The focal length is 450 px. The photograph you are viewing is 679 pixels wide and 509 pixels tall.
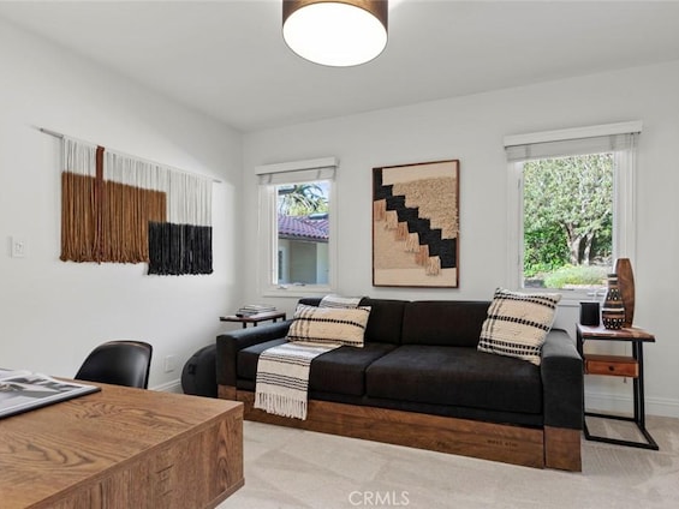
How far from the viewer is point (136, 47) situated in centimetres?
291

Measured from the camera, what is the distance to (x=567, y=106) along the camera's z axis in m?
3.53

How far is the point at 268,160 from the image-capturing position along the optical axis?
4654mm

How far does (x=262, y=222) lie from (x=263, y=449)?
2558 mm

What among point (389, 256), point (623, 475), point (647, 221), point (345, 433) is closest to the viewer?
point (623, 475)

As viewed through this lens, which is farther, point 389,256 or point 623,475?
point 389,256

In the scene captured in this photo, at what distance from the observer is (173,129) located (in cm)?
384

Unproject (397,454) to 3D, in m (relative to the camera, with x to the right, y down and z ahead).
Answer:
(0.33, 1.14, 2.58)

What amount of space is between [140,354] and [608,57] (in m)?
3.49

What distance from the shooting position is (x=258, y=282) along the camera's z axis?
4654mm

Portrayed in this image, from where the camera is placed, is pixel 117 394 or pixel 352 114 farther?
pixel 352 114

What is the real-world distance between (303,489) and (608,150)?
313cm

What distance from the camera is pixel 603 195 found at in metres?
3.50

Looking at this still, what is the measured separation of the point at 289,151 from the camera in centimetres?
455

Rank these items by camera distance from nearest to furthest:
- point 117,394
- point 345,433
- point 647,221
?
point 117,394 < point 345,433 < point 647,221

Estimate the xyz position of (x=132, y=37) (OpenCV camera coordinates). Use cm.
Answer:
(-131, -138, 279)

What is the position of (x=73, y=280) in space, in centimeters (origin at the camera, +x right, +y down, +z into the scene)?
(-180, 17, 296)

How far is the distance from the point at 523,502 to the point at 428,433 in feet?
2.11

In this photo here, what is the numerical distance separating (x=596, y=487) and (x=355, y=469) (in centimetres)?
117

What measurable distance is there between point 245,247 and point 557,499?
3.53m

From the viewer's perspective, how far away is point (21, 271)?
263 centimetres

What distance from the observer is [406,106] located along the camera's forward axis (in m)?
4.03
